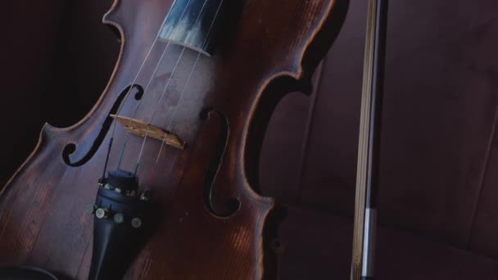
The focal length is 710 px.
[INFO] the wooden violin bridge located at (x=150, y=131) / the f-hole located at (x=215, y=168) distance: 4.1 cm.
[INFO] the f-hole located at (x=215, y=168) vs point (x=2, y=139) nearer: The f-hole located at (x=215, y=168).
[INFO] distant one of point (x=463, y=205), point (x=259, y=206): Point (x=463, y=205).
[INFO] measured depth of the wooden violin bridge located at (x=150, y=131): 38.9 cm.
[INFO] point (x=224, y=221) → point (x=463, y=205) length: 21.4 cm.
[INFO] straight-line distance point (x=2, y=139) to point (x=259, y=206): 23.4 cm.
